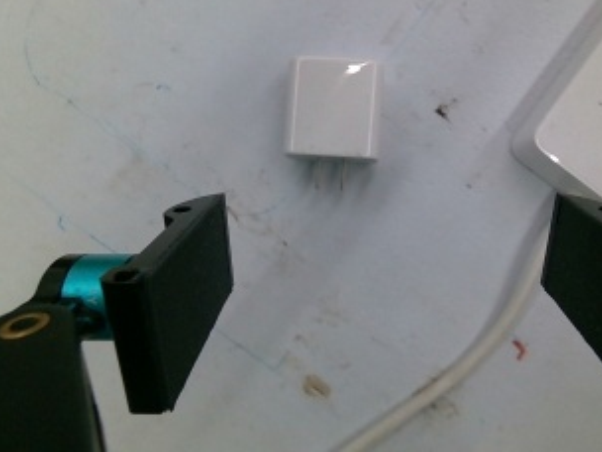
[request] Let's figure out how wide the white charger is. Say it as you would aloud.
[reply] two inches
